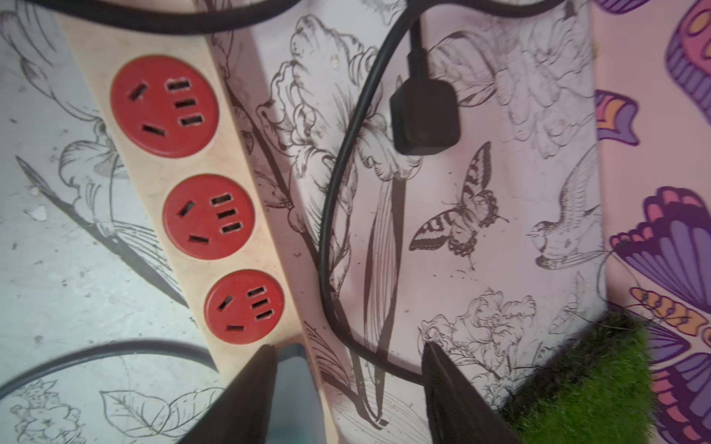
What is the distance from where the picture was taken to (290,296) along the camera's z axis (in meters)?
0.13

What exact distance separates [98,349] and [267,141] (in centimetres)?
13.9

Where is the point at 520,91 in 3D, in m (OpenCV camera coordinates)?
(0.133, -0.091, 0.193)

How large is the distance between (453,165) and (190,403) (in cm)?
22.9

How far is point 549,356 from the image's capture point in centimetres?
26.7

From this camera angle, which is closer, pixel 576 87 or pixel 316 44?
pixel 316 44

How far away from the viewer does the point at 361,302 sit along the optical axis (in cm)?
18.0

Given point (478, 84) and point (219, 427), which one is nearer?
point (219, 427)

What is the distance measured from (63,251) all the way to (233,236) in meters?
0.09

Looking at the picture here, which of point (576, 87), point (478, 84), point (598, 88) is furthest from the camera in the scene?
point (598, 88)

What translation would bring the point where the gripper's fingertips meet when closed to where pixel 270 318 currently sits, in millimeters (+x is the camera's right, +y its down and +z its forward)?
(-41, -2, 34)

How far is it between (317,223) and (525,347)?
0.812 ft

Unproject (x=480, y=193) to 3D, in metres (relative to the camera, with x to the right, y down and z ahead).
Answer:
(0.104, -0.018, 0.198)

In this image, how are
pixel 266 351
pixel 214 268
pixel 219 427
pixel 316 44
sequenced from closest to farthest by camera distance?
pixel 219 427 < pixel 266 351 < pixel 214 268 < pixel 316 44

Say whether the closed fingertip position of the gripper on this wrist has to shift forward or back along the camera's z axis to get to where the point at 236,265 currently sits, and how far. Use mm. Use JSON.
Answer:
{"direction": "forward", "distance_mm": 25}

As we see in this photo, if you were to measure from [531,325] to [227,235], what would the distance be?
11.35 inches

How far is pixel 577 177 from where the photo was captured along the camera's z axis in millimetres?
232

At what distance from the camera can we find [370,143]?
0.16m

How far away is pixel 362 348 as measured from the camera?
0.18 metres

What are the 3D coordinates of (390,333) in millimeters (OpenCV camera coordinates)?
(32, 84, 193)

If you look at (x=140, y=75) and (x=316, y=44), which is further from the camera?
(x=316, y=44)

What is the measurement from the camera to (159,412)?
149 mm

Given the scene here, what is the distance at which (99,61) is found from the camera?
92 millimetres

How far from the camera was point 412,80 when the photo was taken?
0.13 meters

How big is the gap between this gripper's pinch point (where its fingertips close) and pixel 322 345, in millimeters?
89

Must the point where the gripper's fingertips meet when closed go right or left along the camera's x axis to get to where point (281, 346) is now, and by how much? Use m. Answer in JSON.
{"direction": "left", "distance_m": 0.037}

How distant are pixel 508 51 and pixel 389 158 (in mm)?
120
